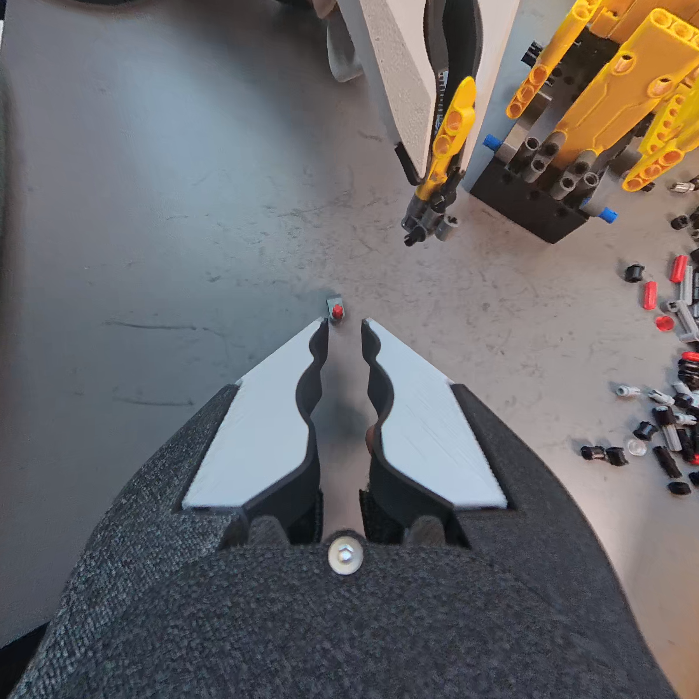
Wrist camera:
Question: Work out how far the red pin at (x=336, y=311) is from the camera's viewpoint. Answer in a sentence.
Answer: It's roughly 156 millimeters from the lens.

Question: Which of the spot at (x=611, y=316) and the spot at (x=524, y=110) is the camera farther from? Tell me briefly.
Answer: Farther: the spot at (x=611, y=316)

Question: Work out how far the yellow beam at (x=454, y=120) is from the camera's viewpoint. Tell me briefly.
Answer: Depth: 103 millimeters.

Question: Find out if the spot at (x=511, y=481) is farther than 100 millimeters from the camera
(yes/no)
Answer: No

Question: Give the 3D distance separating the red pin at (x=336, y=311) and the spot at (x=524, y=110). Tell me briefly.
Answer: About 132 millimeters.

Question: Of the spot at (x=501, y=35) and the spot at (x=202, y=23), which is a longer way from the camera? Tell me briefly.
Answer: The spot at (x=202, y=23), by depth.

